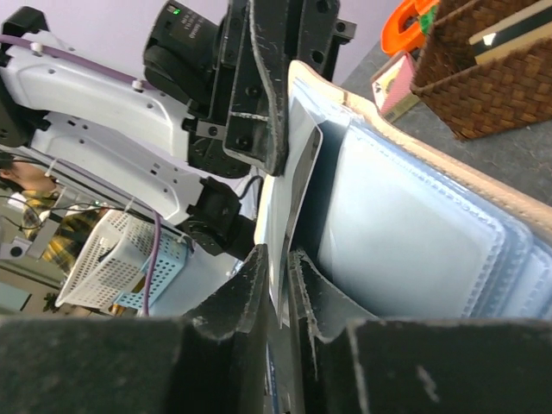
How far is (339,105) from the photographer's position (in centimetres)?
12.1

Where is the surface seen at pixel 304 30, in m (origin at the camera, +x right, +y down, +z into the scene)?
(0.016, -0.097, 0.203)

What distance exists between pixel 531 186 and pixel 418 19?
12.99 inches

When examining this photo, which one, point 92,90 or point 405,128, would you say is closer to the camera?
point 92,90

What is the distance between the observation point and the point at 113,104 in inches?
13.78

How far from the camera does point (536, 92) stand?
0.281m

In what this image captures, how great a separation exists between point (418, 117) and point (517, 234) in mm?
409

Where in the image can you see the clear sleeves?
(401, 233)

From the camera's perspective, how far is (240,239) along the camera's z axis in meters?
0.544

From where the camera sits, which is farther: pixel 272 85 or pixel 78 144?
pixel 78 144

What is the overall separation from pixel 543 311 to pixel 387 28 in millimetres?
599

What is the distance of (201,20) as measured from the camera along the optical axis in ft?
0.938

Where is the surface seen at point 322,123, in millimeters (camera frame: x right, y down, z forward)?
(16, -29, 128)

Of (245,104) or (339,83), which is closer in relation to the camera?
(245,104)

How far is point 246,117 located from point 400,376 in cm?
20.1

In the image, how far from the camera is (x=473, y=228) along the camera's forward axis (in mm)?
73

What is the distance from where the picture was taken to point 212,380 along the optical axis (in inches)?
2.01

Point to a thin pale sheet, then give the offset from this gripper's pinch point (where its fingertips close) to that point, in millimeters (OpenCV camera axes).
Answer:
(297, 172), offset (7, -30, -10)

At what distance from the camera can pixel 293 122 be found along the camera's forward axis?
6.19 inches
